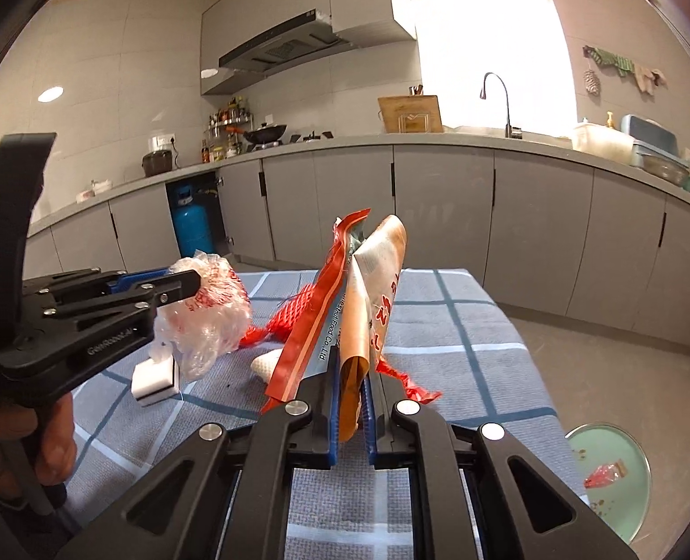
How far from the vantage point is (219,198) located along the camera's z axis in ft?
5.903

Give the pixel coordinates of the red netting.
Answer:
[292, 312]

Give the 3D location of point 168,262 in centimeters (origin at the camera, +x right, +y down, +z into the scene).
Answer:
(-111.5, -11.9, 149.8)

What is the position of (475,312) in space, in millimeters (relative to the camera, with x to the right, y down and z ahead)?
(182, 45, 357)

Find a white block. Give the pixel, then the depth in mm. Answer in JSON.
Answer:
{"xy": [156, 380], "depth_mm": 236}

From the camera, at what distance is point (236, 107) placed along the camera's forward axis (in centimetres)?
192.3

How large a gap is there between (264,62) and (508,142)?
1847 millimetres

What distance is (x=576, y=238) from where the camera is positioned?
0.792 metres

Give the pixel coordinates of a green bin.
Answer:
(633, 485)

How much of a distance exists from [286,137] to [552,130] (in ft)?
6.052

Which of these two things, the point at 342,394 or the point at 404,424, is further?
the point at 342,394

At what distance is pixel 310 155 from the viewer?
1293 mm

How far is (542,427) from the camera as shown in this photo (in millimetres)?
177

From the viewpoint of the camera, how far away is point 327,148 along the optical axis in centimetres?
122.0

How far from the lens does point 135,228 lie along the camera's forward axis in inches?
49.18

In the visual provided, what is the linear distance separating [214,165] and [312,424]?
77.36 inches

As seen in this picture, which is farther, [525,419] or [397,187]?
[397,187]

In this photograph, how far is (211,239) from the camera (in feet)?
6.196

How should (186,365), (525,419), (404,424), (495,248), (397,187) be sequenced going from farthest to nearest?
(397,187) → (495,248) → (525,419) → (186,365) → (404,424)

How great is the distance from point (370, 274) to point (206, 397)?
228 millimetres

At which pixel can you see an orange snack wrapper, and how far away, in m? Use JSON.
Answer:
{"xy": [377, 288], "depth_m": 0.152}
